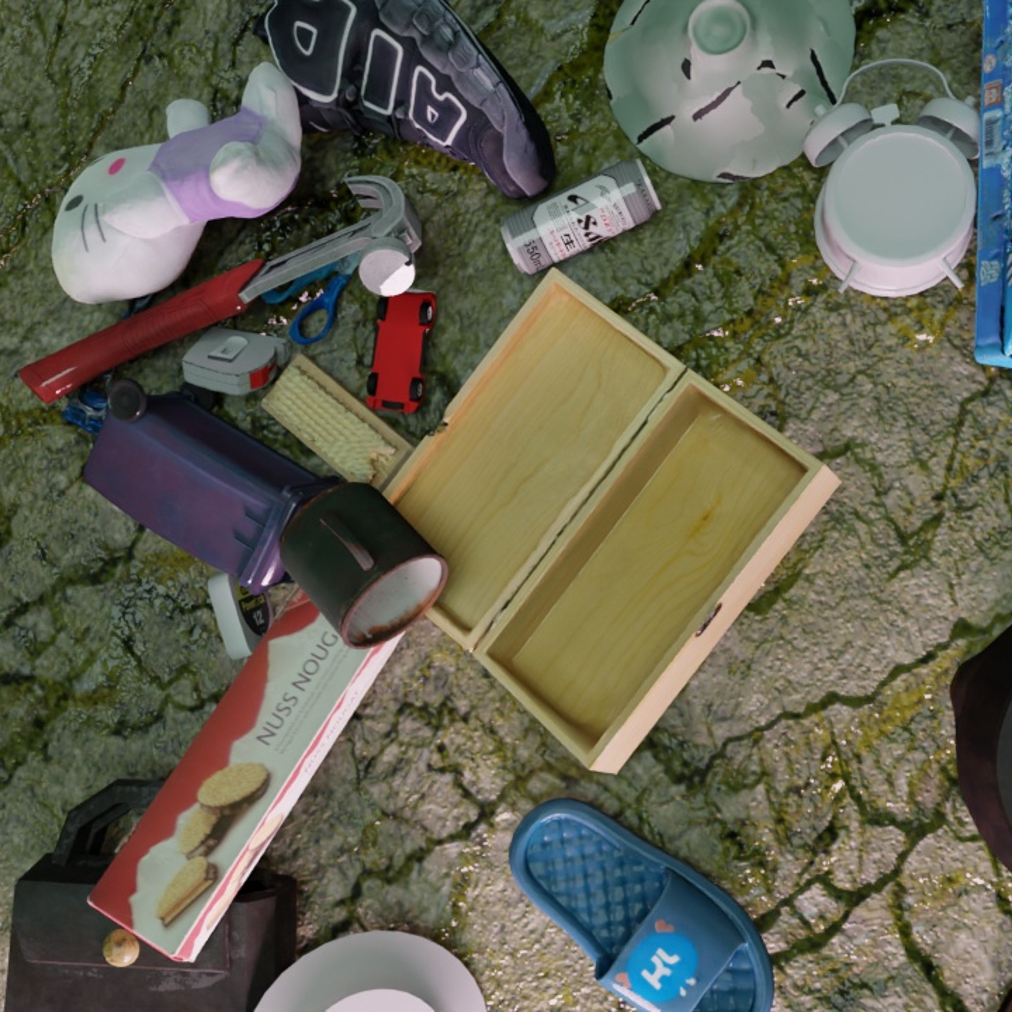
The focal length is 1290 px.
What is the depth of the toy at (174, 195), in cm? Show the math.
Edges: (55, 273), (297, 97)
Real size ≈ 20.6 cm
Size in pixels = √((297 - 55)² + (273 - 97)²) = 299 px
Depth = focal length · real size / size in pixels = 1290 · 20.6 / 299 = 88.9 cm
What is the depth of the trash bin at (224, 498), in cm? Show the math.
Edges: (85, 462), (289, 579)
Real size ≈ 16.5 cm
Size in pixels = √((289 - 85)² + (579 - 462)²) = 235 px
Depth = focal length · real size / size in pixels = 1290 · 16.5 / 235 = 90.6 cm
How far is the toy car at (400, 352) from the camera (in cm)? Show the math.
Edges: (410, 291), (392, 411)
Real size ≈ 8.7 cm
Size in pixels = √((410 - 392)² + (411 - 291)²) = 121 px
Depth = focal length · real size / size in pixels = 1290 · 8.7 / 121 = 92.8 cm
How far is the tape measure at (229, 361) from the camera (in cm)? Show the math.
Edges: (183, 355), (280, 370)
Real size ≈ 7.0 cm
Size in pixels = √((280 - 183)² + (370 - 355)²) = 98 px
Depth = focal length · real size / size in pixels = 1290 · 7.0 / 98 = 92.1 cm
